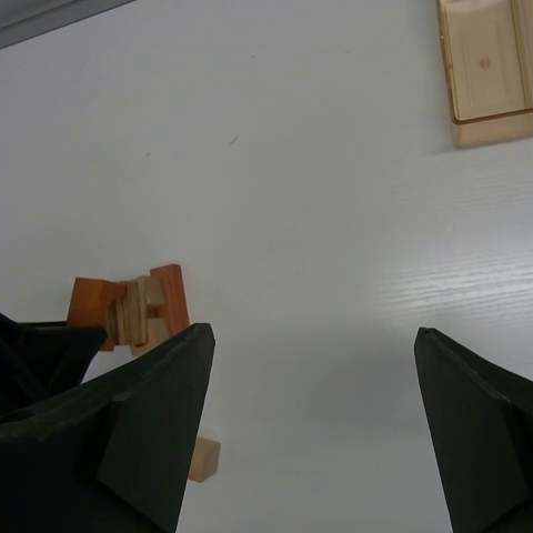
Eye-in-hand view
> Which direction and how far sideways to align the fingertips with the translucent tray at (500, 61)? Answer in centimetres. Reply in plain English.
I need to move sideways to line up with the translucent tray at (500, 61), and the move is 17.2 cm to the right.
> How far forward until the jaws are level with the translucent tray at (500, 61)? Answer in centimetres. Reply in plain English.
The along-axis distance from the fingertips to the translucent tray at (500, 61) works out to 32.1 cm.
